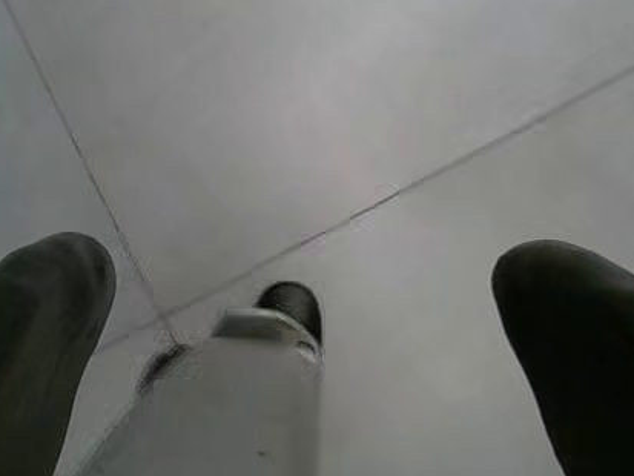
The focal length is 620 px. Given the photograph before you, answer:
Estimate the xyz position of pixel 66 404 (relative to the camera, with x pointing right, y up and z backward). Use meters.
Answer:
(-0.037, -0.025, -0.090)

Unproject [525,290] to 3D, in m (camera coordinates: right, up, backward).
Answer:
(0.031, -0.008, -0.099)

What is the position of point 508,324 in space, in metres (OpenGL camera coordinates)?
(0.030, -0.014, -0.105)

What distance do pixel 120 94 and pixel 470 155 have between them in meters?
0.34

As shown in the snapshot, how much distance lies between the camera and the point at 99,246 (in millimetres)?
99

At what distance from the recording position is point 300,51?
1.917 feet

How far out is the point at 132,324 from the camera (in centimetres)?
59.9

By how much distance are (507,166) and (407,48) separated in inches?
5.60

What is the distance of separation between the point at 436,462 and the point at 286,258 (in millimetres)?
233

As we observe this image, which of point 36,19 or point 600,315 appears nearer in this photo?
point 600,315

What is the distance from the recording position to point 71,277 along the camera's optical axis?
83 mm

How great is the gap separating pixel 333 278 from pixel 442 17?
26.3 cm

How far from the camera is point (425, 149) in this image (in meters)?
0.59

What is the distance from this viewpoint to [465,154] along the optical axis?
0.58 meters

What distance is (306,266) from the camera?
59.5 centimetres

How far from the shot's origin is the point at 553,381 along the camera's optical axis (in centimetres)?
9.2

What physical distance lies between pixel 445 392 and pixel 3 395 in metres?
0.57

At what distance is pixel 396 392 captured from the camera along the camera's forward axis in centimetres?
59.8

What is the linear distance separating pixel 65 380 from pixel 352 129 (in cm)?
52.1

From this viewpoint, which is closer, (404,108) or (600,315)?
(600,315)

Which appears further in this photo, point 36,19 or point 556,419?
point 36,19
